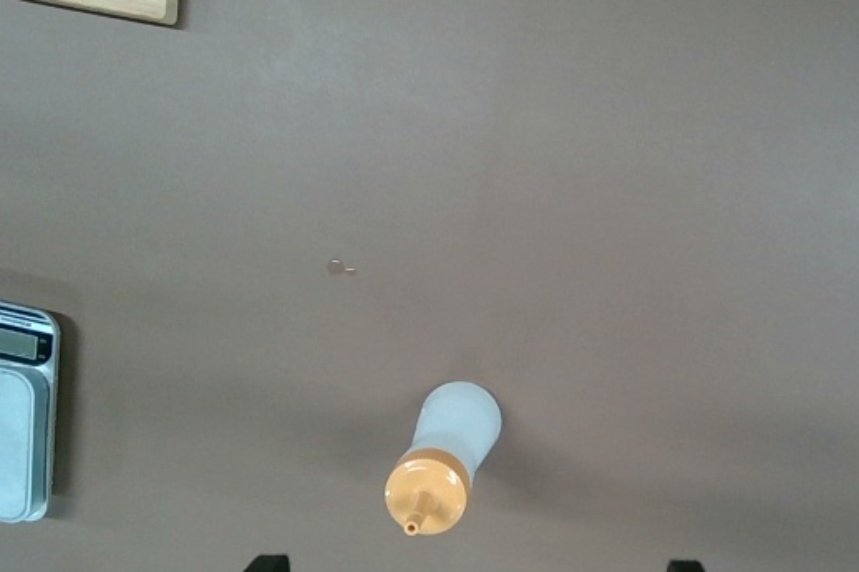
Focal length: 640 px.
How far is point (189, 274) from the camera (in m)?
0.561
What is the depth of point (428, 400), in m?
0.545
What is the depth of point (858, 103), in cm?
49.5
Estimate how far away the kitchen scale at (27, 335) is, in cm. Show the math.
Physical size ≈ 19.4 cm
Edge pixels: (25, 307), (25, 519)
Size in pixels = 519 - 307 = 212 px
Depth = focal length * physical size / size in pixels = 640 * 19.4 / 212 = 58.6 cm
